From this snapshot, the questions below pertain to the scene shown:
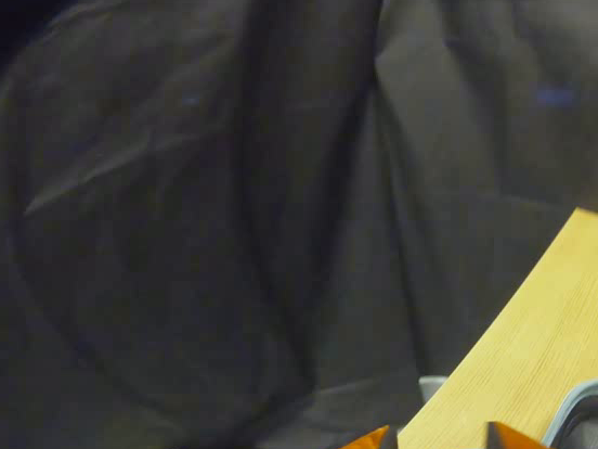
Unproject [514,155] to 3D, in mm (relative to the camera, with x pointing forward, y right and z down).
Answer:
(490, 340, -147)

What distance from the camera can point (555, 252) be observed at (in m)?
0.364

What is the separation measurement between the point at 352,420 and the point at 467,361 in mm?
547

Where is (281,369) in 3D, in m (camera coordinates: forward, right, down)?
(0.621, -0.052, 0.304)

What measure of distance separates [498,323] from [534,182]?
33.9cm

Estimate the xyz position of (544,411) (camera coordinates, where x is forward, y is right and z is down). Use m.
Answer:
(0.183, 0.182, 0.167)

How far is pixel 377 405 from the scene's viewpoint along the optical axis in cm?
67.4

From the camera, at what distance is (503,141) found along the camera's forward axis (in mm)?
493

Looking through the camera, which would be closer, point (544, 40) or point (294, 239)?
point (544, 40)

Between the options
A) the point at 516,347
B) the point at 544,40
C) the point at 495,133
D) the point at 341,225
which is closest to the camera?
the point at 516,347

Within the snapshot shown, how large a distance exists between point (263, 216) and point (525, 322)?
0.413 metres

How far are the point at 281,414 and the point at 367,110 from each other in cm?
70.5

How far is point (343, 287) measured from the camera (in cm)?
63.7

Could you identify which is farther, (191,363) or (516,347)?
(191,363)

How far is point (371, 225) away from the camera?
61.6cm

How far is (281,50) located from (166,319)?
0.479 meters

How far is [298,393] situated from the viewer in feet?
2.147

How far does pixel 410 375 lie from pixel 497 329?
1.602 ft

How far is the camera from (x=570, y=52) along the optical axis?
1.111ft

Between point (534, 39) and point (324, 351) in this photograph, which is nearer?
point (534, 39)

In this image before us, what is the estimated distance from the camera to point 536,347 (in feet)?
0.800

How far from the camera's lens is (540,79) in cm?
39.8

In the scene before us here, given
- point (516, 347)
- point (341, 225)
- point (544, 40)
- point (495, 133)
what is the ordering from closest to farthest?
point (516, 347) → point (544, 40) → point (495, 133) → point (341, 225)
